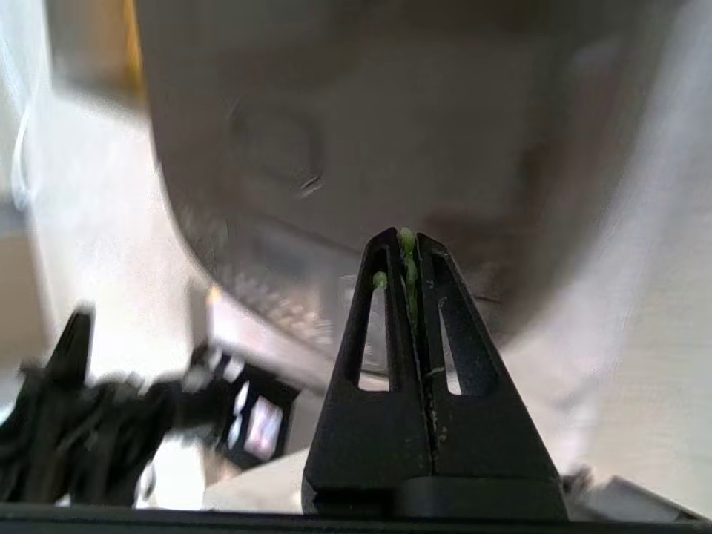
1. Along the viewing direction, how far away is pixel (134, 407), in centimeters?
55.8
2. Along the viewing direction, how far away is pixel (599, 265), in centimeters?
34.0
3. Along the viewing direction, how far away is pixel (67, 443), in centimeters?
51.3
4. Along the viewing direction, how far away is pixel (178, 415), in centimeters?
58.8
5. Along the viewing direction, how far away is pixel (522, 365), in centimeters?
39.7
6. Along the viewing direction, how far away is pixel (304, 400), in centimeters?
53.7
